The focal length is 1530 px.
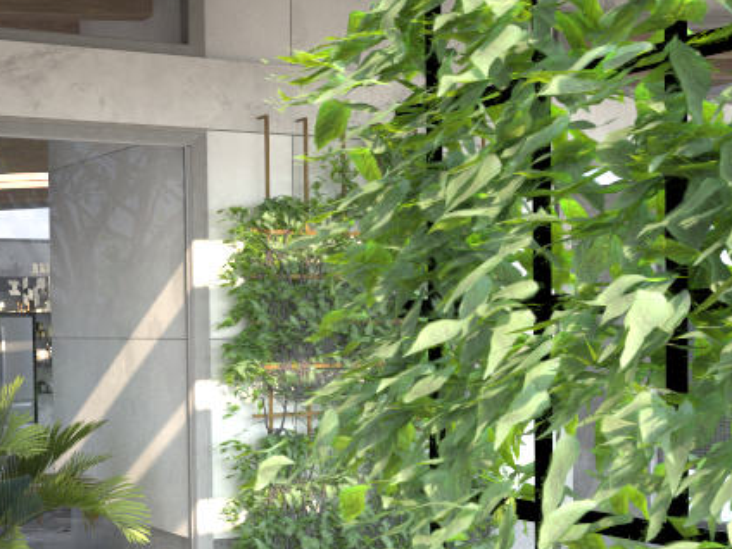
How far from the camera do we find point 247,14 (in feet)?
24.0

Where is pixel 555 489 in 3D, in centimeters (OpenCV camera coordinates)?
(16, 18, 127)

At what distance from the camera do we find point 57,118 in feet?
22.4

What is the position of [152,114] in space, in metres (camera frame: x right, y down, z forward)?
(-0.96, -0.71, 7.04)

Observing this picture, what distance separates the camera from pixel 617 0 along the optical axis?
330 inches

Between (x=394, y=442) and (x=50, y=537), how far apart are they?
17.8 ft

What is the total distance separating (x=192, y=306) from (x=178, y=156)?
27.3 inches

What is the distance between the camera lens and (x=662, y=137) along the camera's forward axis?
1.28 m

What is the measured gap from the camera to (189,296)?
7.15m

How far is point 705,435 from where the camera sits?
124 centimetres

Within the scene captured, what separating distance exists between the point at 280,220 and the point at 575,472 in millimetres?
2306

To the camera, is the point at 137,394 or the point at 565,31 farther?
the point at 137,394

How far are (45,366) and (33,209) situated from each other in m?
0.69

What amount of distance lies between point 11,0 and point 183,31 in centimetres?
79

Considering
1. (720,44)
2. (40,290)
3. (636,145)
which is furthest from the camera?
(40,290)

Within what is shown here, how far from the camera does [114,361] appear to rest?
6.96 meters

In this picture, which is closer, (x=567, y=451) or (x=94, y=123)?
(x=567, y=451)

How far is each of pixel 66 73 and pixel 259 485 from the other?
18.1ft

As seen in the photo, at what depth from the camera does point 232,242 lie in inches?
278

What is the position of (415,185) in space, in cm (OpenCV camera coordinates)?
(5, -10, 166)

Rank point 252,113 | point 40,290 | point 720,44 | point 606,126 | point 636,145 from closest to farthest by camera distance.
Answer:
point 720,44
point 636,145
point 40,290
point 252,113
point 606,126

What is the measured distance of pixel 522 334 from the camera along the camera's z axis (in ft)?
4.99

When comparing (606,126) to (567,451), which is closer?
(567,451)
